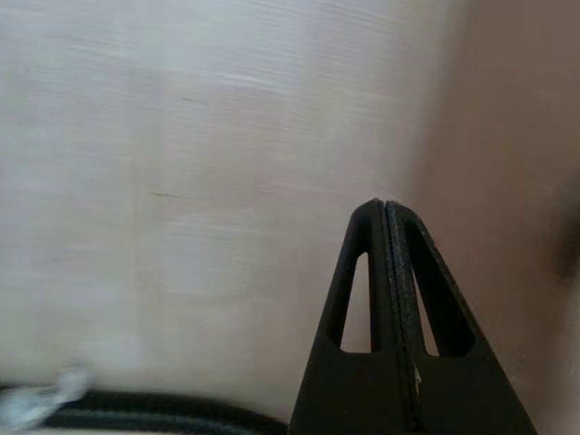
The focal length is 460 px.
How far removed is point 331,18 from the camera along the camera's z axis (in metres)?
0.207

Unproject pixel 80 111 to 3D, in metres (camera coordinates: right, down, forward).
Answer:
(-0.096, -0.049, 0.226)

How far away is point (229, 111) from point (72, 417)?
0.209 meters

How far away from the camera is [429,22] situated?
0.670ft

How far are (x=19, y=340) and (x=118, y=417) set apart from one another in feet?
0.238

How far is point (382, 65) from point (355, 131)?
0.034m

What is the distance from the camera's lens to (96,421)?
0.287m

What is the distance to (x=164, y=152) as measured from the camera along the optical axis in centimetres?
23.3

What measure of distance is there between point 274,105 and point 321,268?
93 millimetres

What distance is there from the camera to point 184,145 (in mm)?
231

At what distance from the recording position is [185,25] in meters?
0.209

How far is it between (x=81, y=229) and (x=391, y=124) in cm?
16.8

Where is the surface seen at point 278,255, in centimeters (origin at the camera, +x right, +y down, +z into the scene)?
(-0.6, 2.1, 25.5)

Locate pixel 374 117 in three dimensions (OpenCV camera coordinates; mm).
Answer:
(42, -49, 223)

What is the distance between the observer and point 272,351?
281 millimetres

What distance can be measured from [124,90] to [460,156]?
0.525 ft

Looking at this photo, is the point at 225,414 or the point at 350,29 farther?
the point at 225,414

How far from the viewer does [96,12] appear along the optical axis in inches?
8.20

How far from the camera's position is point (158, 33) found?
21.1 cm

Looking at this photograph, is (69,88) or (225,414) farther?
(225,414)
